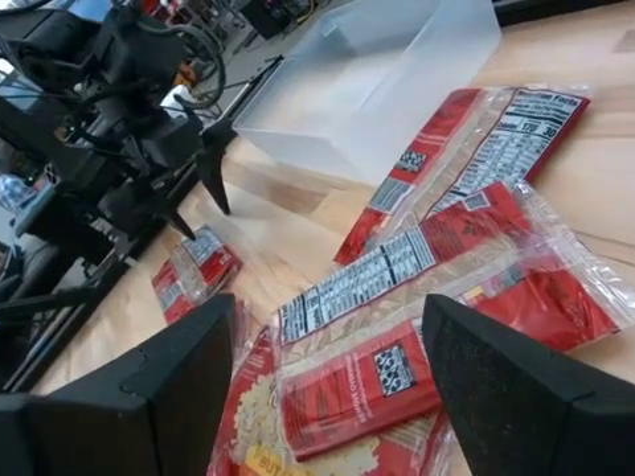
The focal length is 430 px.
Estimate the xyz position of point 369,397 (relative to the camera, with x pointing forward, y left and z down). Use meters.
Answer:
(0.219, -0.026, 0.081)

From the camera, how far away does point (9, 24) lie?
1.405 ft

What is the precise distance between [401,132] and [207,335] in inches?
12.13

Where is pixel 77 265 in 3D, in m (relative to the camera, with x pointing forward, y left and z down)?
(1.167, 0.681, 0.077)

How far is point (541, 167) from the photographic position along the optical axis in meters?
0.264

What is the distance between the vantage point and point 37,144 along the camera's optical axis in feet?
1.912

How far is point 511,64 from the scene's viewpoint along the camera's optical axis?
1.131ft

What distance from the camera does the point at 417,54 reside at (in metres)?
0.333

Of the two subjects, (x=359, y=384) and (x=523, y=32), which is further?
(x=523, y=32)

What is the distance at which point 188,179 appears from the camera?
747 millimetres

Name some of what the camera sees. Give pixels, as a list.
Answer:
- clear basket [373, 79]

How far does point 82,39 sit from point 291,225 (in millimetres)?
289

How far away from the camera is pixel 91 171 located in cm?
62.6

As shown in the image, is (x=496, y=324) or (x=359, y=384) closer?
(x=496, y=324)

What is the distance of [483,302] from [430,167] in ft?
0.426

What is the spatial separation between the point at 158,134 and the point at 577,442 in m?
0.446

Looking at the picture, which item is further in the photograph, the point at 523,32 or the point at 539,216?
the point at 523,32

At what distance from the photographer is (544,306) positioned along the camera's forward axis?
19.8 cm
